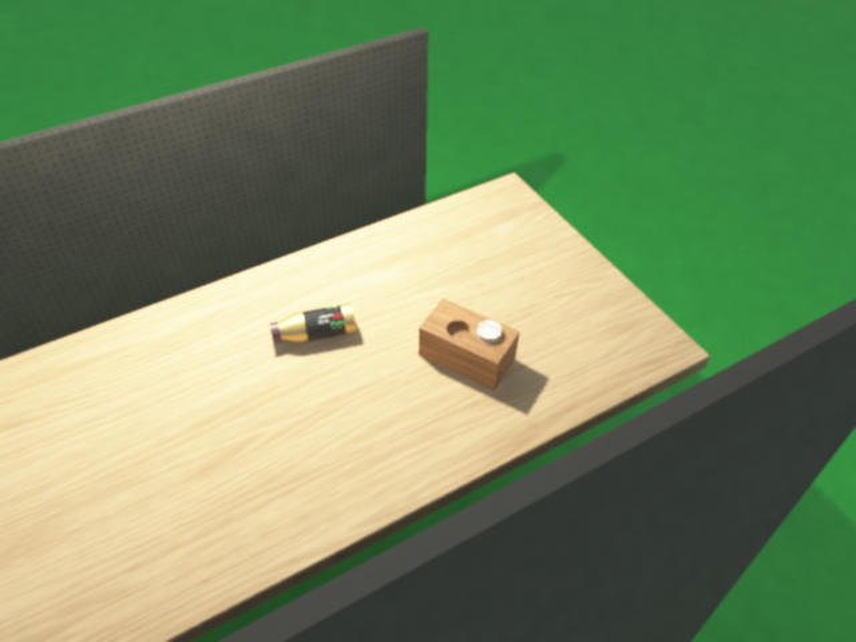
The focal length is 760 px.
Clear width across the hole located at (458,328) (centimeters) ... 3.3
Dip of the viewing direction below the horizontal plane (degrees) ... 48
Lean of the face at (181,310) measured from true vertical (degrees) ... 90
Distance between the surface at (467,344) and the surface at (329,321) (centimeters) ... 20.4
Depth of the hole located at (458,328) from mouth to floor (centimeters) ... 1.5
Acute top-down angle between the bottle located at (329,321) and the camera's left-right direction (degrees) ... 15
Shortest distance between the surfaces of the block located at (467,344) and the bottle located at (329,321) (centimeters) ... 9.6
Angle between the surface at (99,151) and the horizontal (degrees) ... 90
